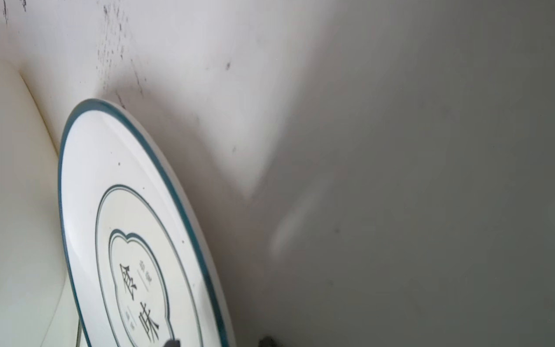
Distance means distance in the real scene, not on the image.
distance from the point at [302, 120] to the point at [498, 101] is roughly 36 mm
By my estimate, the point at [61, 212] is 180 mm from the camera.
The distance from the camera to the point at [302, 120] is 76 mm.
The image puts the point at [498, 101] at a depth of 54 mm.
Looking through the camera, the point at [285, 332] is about 89 mm away.
